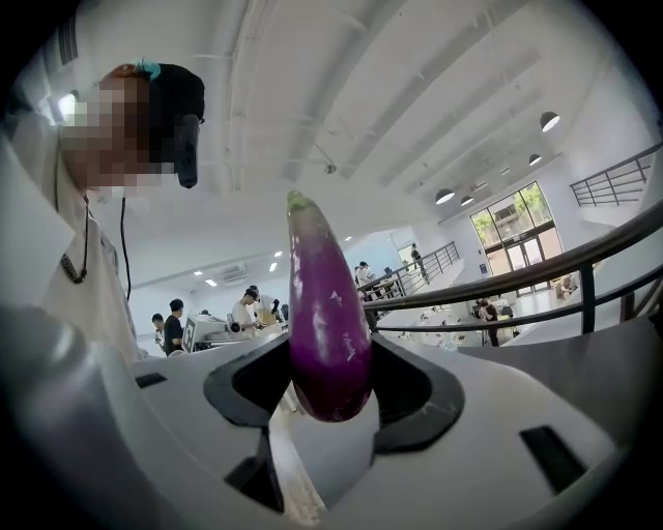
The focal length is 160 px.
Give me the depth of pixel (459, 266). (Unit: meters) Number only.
4.618
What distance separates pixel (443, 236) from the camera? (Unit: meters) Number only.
5.101
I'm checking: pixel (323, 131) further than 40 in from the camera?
Yes.
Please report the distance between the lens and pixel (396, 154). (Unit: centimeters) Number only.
291.8
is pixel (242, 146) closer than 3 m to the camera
Yes.
